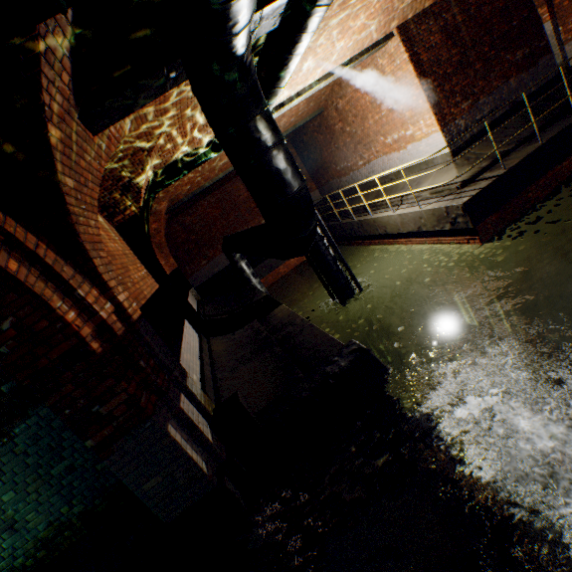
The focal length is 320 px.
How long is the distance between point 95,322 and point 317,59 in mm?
8041

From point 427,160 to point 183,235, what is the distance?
1249cm

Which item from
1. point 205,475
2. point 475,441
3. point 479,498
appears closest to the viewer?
point 479,498

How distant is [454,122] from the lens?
10.0m

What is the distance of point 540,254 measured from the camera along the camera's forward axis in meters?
8.65

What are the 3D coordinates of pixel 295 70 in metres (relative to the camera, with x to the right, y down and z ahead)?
(0.22, -5.10, 7.68)

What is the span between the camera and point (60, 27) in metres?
2.44

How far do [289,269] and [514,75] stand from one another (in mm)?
11272

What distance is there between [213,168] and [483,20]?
9603 millimetres

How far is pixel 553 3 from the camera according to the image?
10.2 m

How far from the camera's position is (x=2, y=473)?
341 cm

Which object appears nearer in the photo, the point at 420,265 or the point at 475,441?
the point at 475,441

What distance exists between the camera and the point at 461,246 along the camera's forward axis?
8.63 m

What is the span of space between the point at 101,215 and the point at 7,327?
16.8ft

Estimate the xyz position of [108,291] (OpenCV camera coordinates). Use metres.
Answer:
(-1.98, 0.07, 3.46)

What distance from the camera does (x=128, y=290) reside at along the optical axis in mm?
5020

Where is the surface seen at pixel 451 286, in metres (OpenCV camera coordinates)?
(5.14, 0.02, 10.18)

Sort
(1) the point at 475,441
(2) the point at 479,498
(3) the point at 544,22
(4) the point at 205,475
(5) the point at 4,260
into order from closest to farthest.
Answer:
(5) the point at 4,260 < (2) the point at 479,498 < (4) the point at 205,475 < (1) the point at 475,441 < (3) the point at 544,22

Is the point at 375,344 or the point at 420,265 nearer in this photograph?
the point at 375,344

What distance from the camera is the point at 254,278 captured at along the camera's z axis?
13553 mm

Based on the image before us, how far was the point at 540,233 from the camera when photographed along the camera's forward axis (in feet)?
28.1

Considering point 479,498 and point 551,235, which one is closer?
point 479,498

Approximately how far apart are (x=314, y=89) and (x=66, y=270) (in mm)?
8466
